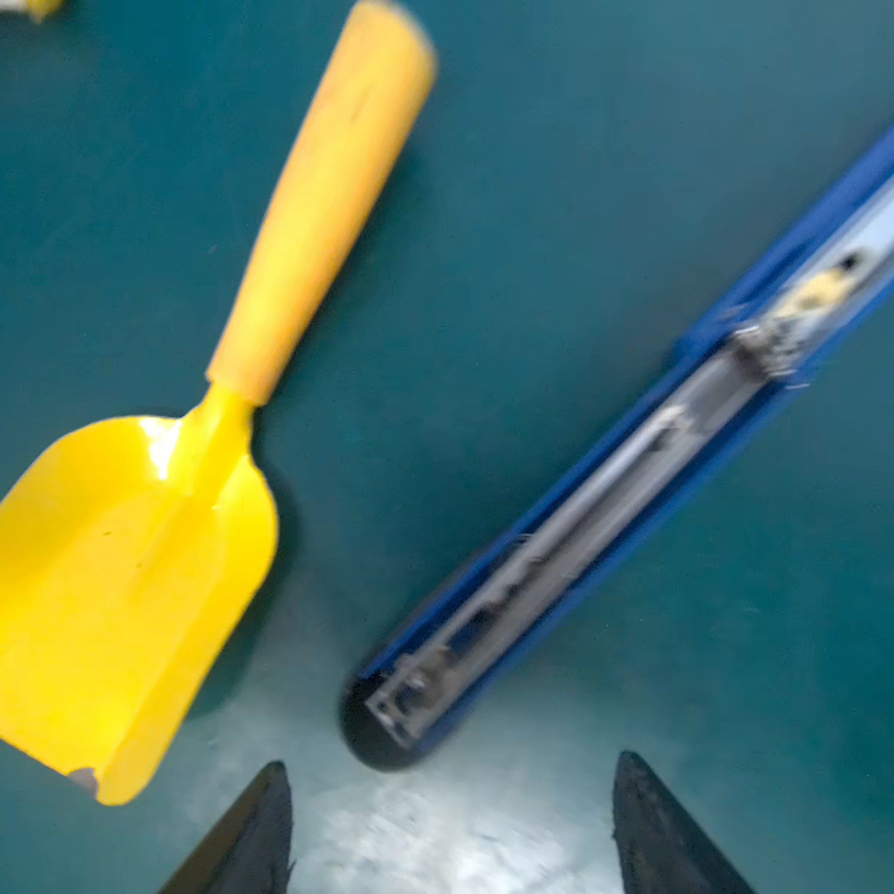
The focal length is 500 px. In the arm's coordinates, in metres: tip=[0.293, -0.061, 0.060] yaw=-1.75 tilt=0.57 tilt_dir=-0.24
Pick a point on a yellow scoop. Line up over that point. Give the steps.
Yellow scoop: pixel (72, 625)
Where the gripper would land: (439, 678)
Gap right in the image ≈ -0.095 m
Gap up in the image ≈ 0.018 m
Image right, in the arm's axes = (cos(yaw), sin(yaw)) = (cos(-1.75), sin(-1.75)) = (-0.178, -0.984)
Image up, in the arm's axes = (-sin(yaw), cos(yaw)) = (0.984, -0.178)
Move = gap right × image right + gap up × image up = -0.095 × (-0.178, -0.984) + 0.018 × (0.984, -0.178) = (0.035, 0.090) m
Target = tip + move = (0.293, -0.061) + (0.035, 0.090) = (0.328, 0.029) m
Distance to move = √(0.035² + 0.090²) = 0.097 m
Lined up before the move (within 0.02 m)? 0.097 ≥ 0.02, so no
